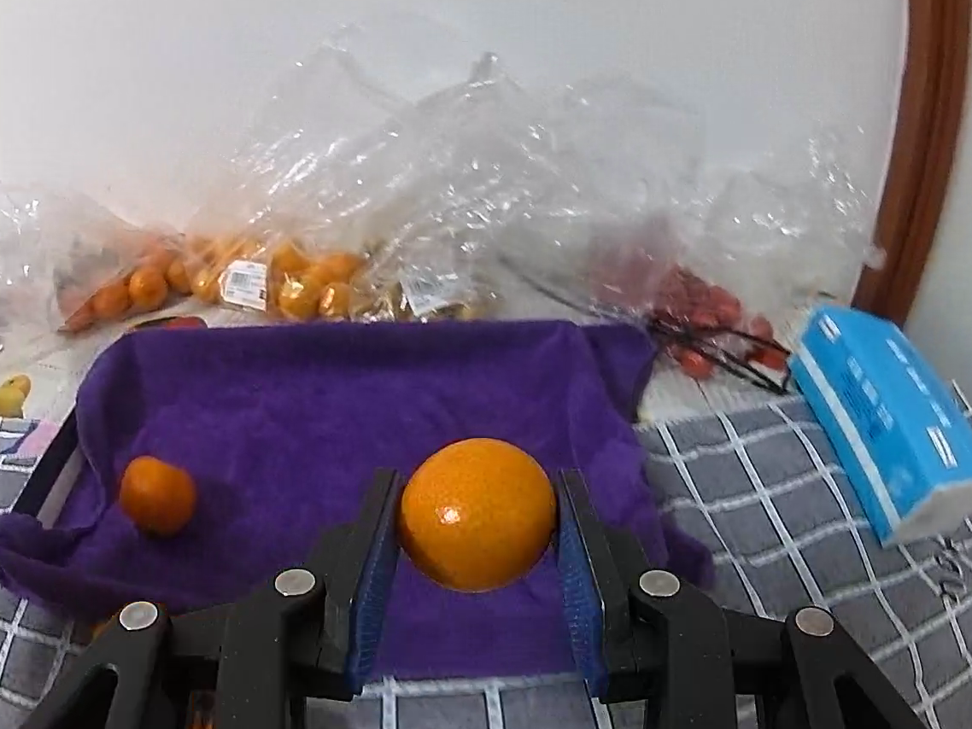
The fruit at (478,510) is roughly 0.032 metres across.
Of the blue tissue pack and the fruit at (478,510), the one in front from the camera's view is the fruit.
